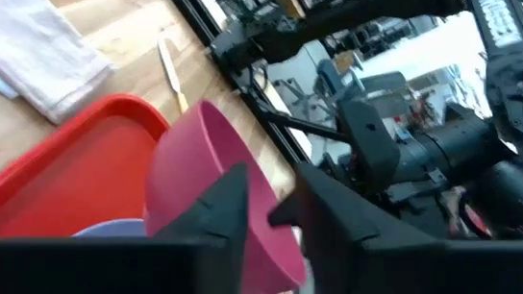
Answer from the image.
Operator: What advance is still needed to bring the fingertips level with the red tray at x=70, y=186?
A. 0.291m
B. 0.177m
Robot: B
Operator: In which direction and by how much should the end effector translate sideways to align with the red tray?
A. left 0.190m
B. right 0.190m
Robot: A
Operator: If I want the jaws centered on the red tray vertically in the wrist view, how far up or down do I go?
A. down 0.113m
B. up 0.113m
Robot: A
